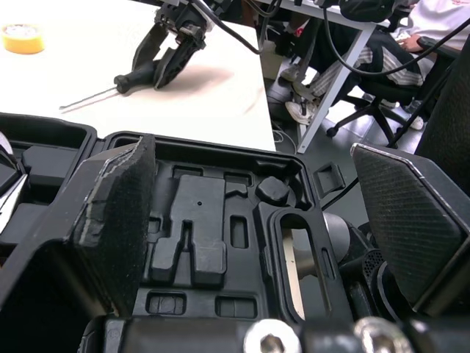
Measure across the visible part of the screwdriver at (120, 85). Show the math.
True size ≈ 12.7 cm
Edges: (61, 109), (154, 72)
Size in the image = sqrt((154 - 61)^2 + (109 - 72)^2) = 100 px
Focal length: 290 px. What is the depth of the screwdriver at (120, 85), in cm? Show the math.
Distance from the camera = focal length * true size / size in the image = 290 * 12.7 / 100 = 36.8 cm
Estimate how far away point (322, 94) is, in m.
1.449
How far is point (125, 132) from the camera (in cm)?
25.8
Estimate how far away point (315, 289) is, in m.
0.220
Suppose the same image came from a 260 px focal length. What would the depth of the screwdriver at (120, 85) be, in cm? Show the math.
Distance from the camera = focal length * true size / size in the image = 260 * 12.7 / 100 = 33.0 cm
